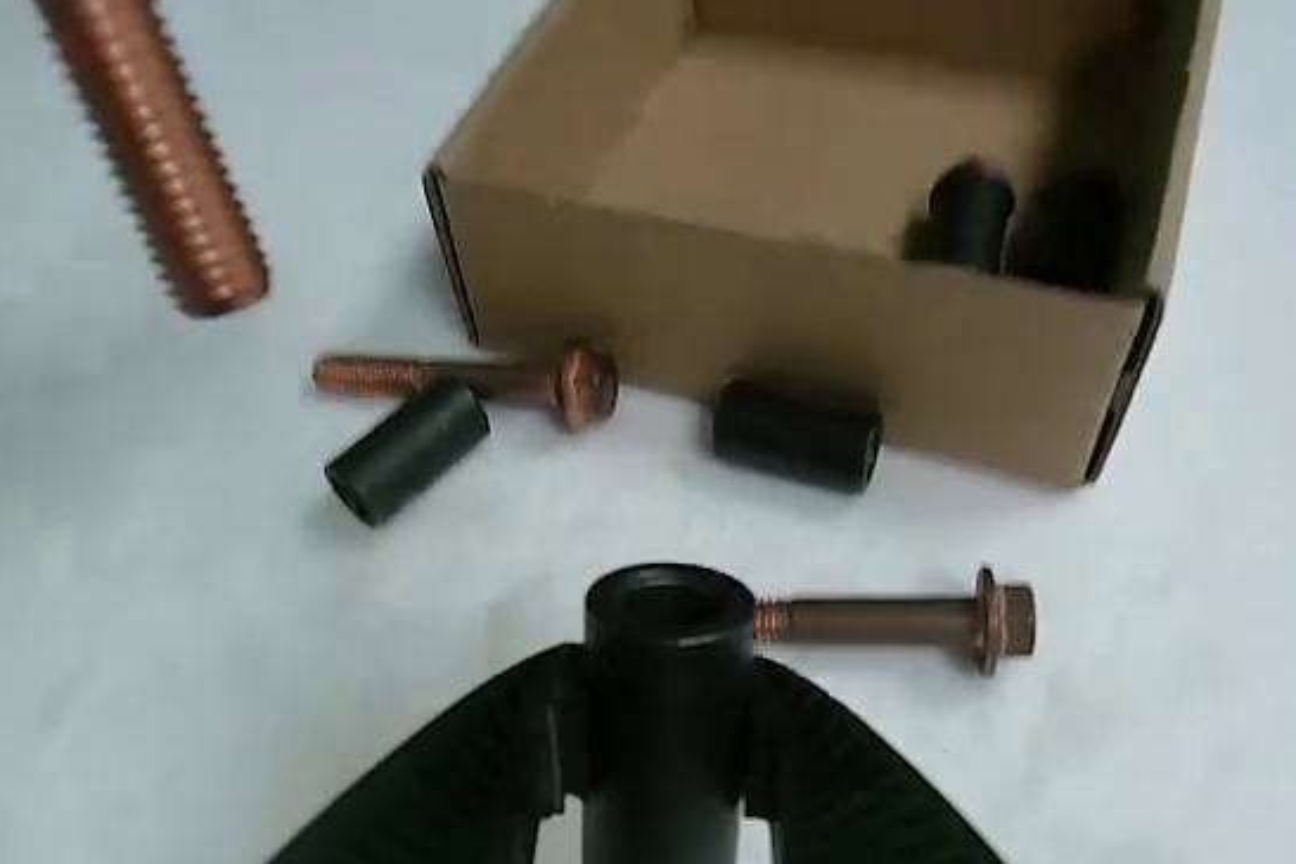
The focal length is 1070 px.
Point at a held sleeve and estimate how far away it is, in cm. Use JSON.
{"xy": [666, 742], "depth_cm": 12.5}
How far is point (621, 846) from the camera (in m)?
0.132
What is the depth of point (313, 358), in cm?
27.1
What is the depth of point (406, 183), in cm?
31.2
